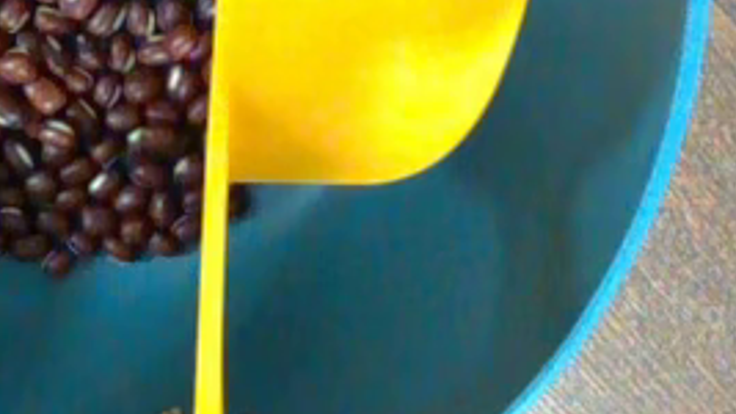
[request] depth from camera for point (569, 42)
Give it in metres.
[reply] approximately 0.122 metres
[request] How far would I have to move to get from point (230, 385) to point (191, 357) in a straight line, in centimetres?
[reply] approximately 1.2 centimetres
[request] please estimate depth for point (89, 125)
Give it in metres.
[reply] approximately 0.158 metres
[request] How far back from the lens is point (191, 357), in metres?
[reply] approximately 0.165 metres
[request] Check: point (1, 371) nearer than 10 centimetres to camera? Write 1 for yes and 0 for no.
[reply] 0
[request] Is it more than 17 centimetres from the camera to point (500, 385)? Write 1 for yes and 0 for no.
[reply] 0
